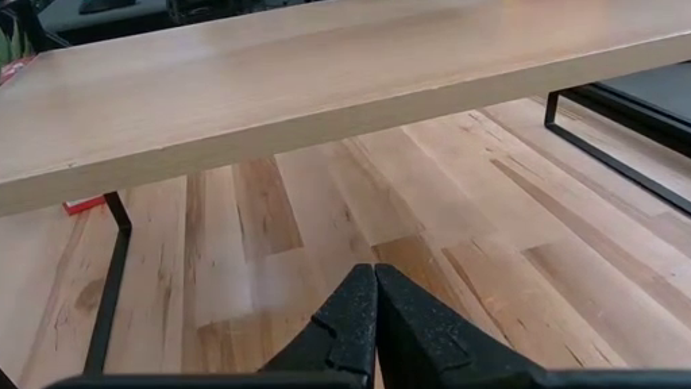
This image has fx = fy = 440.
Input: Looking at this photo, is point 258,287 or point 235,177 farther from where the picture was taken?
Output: Point 235,177.
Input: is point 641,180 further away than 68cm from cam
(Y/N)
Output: N
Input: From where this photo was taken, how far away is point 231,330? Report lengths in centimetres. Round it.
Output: 26cm from the camera.
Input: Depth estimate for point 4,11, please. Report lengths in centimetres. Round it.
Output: Looks like 57cm.
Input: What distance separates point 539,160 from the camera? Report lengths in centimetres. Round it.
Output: The camera is 39cm from point 539,160.
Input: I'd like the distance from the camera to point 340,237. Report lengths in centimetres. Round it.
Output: The depth is 33cm.
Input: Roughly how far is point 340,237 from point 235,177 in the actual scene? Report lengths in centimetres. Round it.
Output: Around 14cm.
